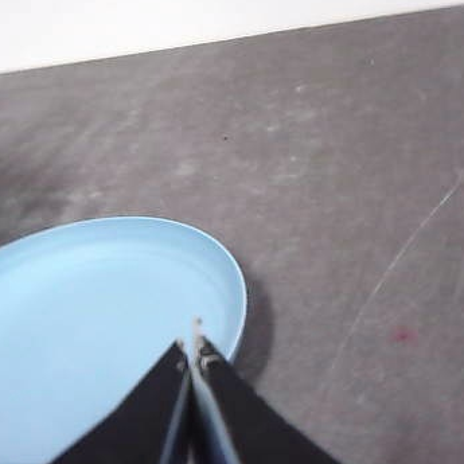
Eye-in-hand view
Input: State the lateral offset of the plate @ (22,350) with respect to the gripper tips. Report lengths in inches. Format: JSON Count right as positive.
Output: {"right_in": -3.6}
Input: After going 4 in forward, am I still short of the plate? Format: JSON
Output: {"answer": true}
